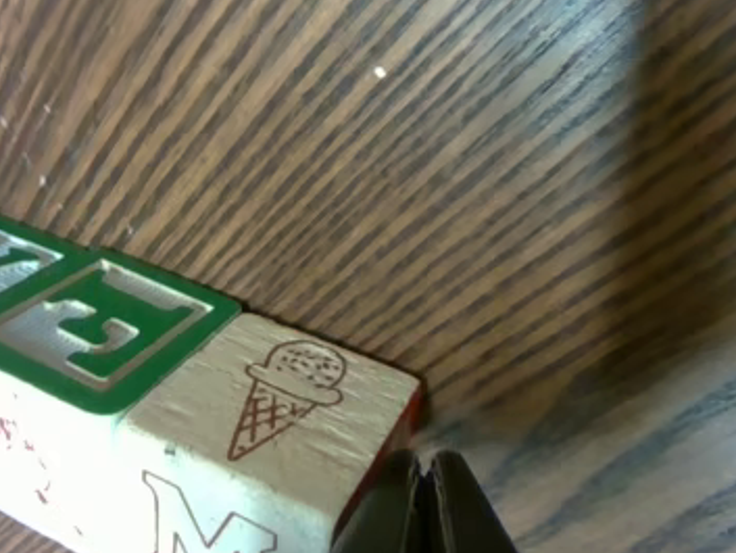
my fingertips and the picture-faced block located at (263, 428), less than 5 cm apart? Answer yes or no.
yes
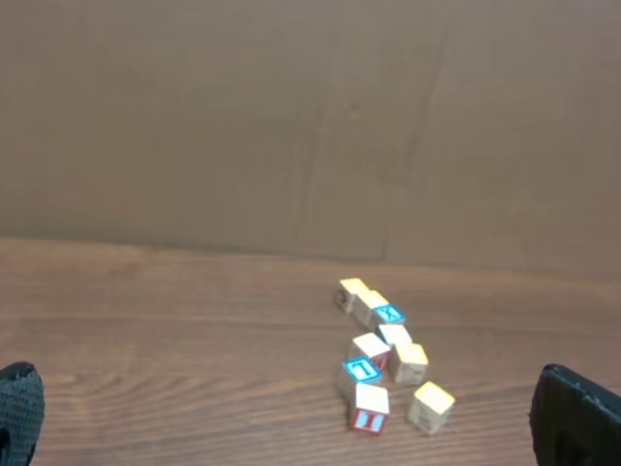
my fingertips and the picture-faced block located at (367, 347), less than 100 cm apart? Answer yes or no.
yes
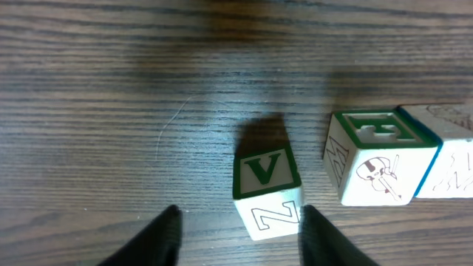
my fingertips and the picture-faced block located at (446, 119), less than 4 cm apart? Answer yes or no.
no
